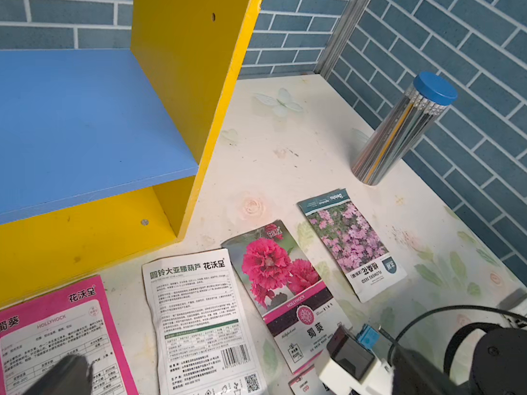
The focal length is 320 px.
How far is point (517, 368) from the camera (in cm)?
22.0
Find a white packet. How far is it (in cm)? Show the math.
Pixel: (209, 372)
Endpoints: (157, 350), (250, 335)
Size in the image = √((250 - 157)² + (350 - 335)²) = 94 px
Real size ≈ 10.7 cm
Distance = focal length · real size / size in the image = 320 · 10.7 / 94 = 36.4 cm
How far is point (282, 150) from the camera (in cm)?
61.1
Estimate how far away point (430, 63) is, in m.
0.697
